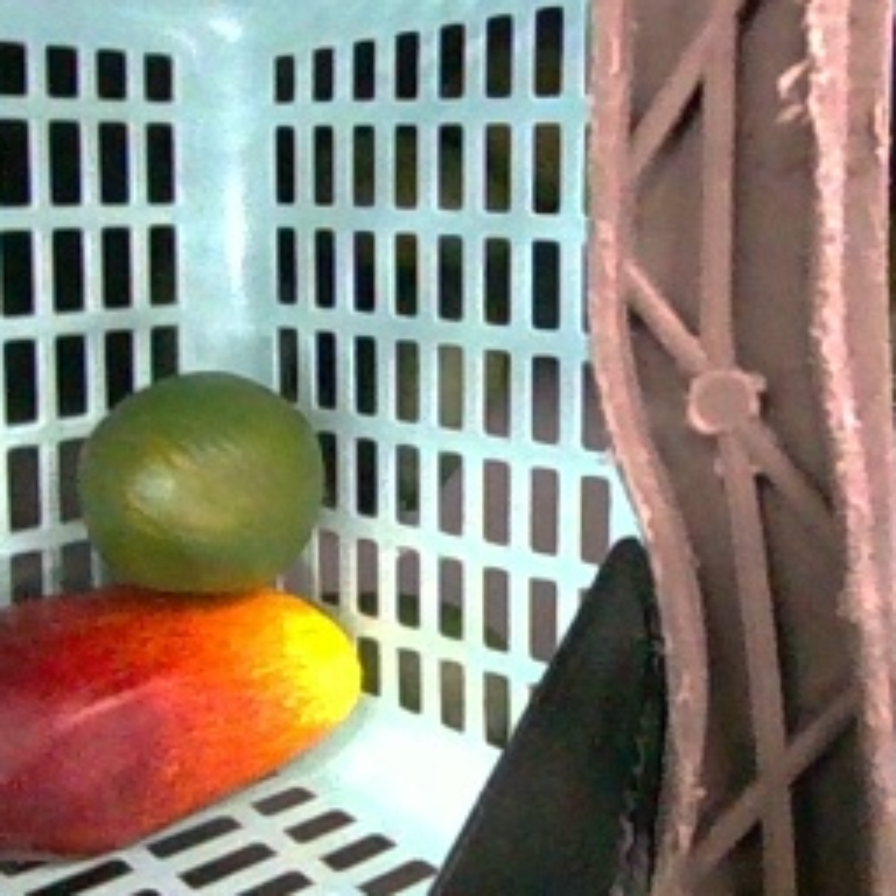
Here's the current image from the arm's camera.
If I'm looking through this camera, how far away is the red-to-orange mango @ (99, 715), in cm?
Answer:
Approx. 30.9 centimetres
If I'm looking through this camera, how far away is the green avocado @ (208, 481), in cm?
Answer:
Approx. 32.9 centimetres
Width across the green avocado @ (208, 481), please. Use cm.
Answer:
Approx. 5.8 centimetres
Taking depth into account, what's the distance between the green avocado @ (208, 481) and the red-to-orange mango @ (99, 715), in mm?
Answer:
Approx. 57 millimetres
